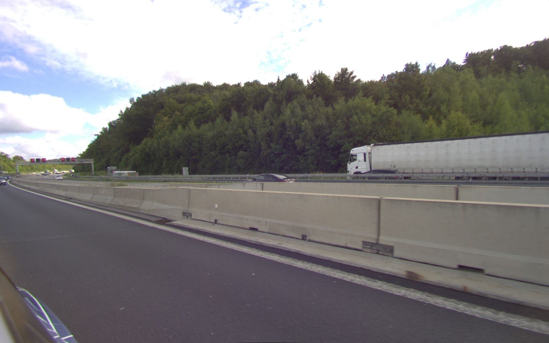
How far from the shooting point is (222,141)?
212 ft

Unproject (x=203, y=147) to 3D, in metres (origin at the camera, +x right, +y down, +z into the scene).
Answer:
(-16.26, -5.40, 69.66)

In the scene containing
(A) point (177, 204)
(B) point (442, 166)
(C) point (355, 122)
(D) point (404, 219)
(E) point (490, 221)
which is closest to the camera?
(E) point (490, 221)

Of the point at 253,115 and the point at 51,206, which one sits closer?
the point at 51,206

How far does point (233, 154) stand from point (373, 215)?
57877 mm

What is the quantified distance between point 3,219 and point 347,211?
1175cm

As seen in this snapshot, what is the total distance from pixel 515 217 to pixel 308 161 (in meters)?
44.3

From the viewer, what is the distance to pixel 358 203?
503cm

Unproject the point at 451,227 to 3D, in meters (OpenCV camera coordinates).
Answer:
(2.56, 0.78, 4.03)

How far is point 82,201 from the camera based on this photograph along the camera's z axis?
17179 millimetres

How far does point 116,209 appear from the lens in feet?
41.1

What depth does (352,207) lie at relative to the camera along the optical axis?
510 centimetres

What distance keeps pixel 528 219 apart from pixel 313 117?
4879 cm

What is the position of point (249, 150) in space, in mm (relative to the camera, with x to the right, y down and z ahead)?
(-4131, -3925, 57801)

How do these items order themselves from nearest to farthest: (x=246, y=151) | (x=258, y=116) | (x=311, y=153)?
(x=311, y=153) < (x=258, y=116) < (x=246, y=151)

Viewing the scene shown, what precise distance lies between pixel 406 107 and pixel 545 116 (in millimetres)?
36738

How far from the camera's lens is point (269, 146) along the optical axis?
179 ft

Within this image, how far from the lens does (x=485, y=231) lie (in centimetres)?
377

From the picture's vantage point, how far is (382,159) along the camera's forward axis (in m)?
28.1

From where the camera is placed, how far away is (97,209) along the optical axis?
41.5ft

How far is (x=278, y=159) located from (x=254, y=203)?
43873mm

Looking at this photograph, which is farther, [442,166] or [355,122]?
[355,122]

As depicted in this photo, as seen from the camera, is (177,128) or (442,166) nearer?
(442,166)
